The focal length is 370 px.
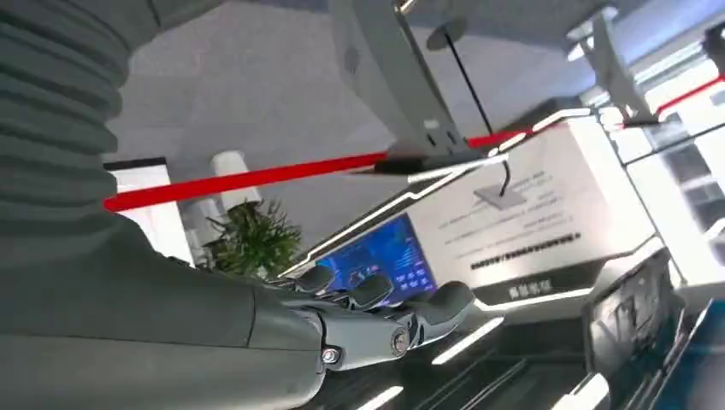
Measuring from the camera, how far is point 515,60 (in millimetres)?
3174

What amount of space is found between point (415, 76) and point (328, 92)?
142.0cm

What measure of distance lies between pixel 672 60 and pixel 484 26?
3319mm

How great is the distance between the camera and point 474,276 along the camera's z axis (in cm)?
577.8

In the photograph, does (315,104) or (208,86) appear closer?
(208,86)

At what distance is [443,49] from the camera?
2574mm

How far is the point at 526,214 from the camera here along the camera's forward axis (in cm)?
506.8

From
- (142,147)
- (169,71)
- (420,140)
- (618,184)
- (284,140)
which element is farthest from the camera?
(618,184)

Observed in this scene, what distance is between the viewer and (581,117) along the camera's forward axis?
468.0 centimetres

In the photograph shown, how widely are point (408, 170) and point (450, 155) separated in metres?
0.167

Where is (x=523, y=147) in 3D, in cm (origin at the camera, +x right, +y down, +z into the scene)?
(215.8, -81.3, 496.9)

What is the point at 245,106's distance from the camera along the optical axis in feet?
7.816

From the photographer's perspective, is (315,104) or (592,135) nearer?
(315,104)

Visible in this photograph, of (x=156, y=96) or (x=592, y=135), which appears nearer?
(x=156, y=96)

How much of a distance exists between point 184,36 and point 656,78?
5.237 meters

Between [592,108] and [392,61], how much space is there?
4708 mm

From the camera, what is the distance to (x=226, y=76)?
6.641 ft

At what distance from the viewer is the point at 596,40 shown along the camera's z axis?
2.940m

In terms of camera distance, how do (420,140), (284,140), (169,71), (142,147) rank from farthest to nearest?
(284,140), (142,147), (169,71), (420,140)

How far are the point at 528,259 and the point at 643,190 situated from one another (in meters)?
1.616

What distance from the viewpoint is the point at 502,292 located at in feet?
18.068

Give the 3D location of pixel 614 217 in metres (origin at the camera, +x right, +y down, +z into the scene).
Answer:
(2.921, 0.115, 4.272)

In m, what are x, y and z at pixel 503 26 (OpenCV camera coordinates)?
(0.975, -1.263, 2.563)
